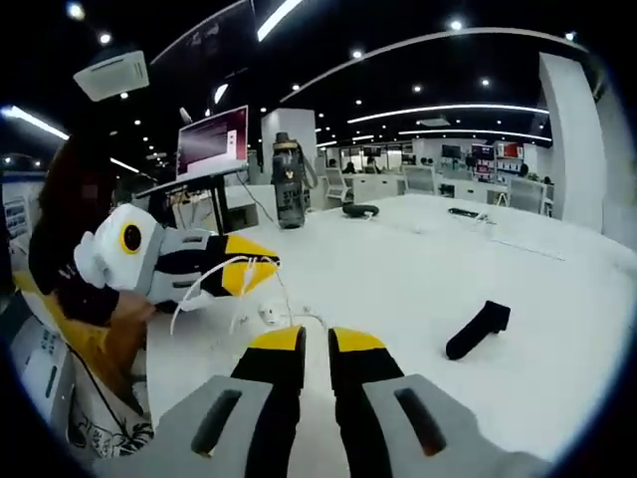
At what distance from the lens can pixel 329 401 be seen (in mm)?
105

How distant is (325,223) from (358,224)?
91 mm

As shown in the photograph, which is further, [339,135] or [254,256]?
[339,135]

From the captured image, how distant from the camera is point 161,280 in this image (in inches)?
5.61

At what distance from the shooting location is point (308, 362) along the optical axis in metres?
0.141

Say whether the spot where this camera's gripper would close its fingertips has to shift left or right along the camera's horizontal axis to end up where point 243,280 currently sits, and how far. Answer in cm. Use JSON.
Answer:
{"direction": "left", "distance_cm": 6.9}

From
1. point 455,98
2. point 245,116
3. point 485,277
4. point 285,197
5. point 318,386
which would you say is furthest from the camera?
point 455,98

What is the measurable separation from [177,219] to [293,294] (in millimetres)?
1746

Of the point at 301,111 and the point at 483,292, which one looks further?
the point at 301,111

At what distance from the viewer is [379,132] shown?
5003 mm

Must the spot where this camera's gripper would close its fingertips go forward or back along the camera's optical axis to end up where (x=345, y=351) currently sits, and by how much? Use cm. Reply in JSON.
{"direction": "back", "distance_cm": 4.3}

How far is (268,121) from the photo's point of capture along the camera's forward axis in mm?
4469

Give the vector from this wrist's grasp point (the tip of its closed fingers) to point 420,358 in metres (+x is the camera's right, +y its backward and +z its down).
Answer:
(0.069, -0.002, 0.039)

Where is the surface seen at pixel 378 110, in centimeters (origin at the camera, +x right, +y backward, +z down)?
(159.4, -457.7, -330.5)

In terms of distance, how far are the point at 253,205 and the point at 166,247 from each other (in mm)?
2078

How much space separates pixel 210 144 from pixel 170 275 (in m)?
0.733

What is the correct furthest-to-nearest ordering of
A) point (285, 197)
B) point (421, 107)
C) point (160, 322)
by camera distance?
point (421, 107), point (285, 197), point (160, 322)

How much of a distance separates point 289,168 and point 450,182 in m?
2.336

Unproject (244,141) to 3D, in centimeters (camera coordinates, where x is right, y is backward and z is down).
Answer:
(-26.3, -67.2, -34.4)

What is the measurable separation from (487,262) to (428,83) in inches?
176.62

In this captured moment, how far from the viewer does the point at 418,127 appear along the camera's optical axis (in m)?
4.725

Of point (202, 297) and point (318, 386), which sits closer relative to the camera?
point (318, 386)

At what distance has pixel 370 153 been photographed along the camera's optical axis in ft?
16.574

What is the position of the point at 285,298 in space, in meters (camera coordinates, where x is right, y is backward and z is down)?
(-0.037, -0.232, 0.070)

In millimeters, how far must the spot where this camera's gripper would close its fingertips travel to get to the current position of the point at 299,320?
77

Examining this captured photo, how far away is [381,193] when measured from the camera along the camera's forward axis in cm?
276.6

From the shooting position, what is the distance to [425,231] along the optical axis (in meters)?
0.451
